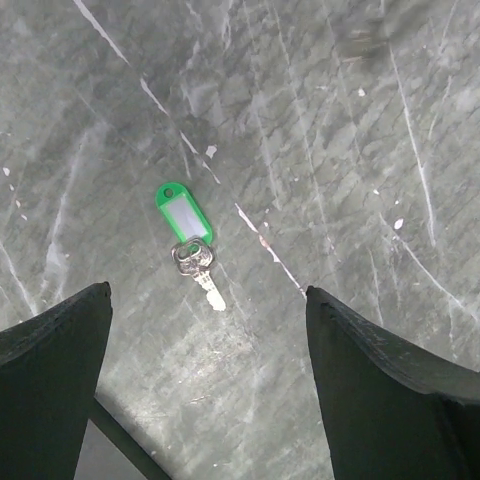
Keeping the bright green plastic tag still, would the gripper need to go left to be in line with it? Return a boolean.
True
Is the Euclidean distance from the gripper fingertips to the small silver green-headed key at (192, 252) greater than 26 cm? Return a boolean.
False
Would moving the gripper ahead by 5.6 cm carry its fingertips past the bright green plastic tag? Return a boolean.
False
